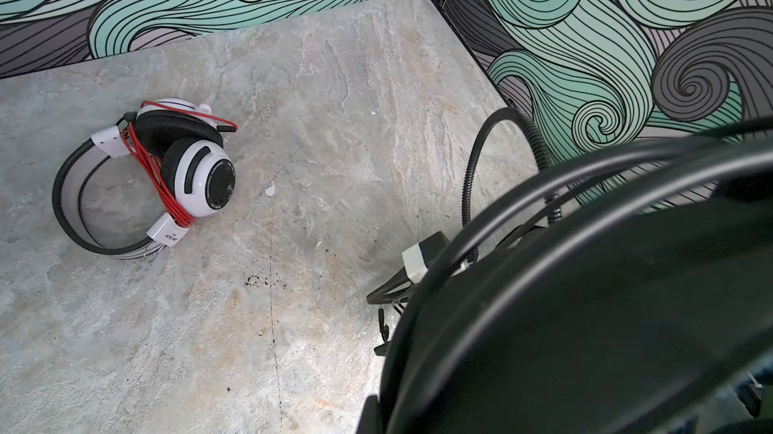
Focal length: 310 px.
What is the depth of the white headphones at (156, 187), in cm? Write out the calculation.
Real span ≈ 15.8 cm
Edges: (110, 127), (188, 228)
Span in the image = sqrt((188 - 110)^2 + (228 - 127)^2) = 128 px
Distance = focal length * real span / span in the image = 310 * 15.8 / 128 = 38.3 cm
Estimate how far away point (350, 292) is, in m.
0.478
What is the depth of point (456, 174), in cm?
60.6
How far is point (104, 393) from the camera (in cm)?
36.4
